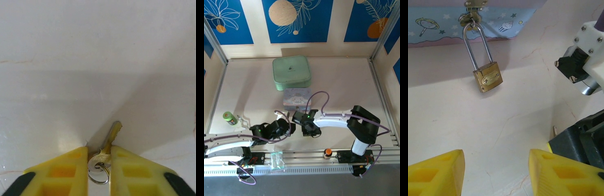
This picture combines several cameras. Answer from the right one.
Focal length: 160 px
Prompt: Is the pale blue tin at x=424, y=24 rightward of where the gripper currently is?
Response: No.

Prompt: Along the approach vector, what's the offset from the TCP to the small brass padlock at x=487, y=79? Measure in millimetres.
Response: 100 mm.

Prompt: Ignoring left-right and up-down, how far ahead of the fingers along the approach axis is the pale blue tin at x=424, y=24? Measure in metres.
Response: 0.09 m.

